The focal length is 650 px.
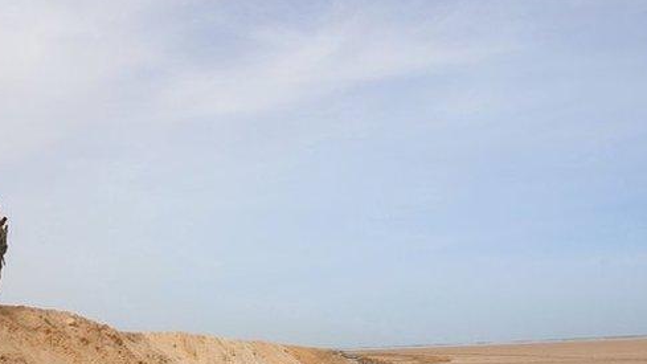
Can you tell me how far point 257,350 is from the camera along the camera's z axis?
31.2 m

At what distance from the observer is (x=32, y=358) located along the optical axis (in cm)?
914

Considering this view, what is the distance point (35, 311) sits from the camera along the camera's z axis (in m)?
10.8

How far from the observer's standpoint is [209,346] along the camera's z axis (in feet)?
79.8

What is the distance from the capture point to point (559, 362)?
35656mm

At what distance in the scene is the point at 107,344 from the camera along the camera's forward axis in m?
11.6

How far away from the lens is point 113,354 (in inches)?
445

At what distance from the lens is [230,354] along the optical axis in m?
25.5
